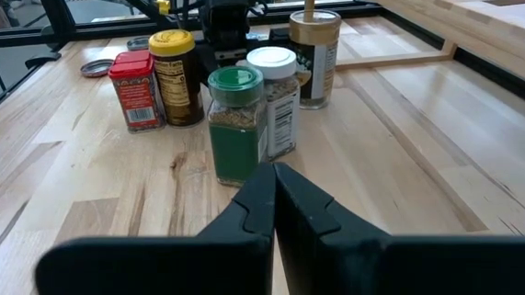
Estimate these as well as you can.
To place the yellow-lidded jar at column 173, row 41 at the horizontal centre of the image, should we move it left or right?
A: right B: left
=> A
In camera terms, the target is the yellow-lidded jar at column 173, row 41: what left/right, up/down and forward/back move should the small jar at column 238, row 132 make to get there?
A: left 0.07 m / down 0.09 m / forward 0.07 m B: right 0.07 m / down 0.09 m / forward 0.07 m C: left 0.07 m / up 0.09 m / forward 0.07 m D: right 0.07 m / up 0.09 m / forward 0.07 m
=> C
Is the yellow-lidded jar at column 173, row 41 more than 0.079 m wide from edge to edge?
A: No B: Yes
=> A
